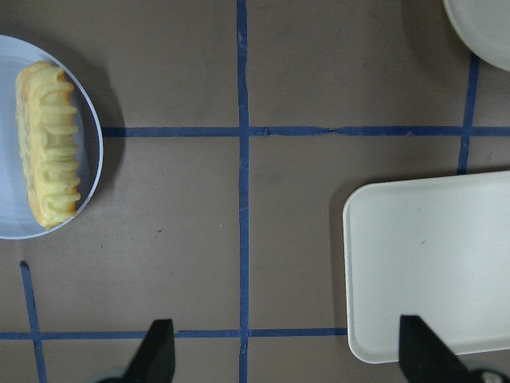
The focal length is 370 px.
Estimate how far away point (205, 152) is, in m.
0.390
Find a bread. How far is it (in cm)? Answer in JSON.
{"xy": [45, 111], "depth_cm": 31.7}
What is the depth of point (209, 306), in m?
0.429
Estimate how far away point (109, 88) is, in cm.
37.4
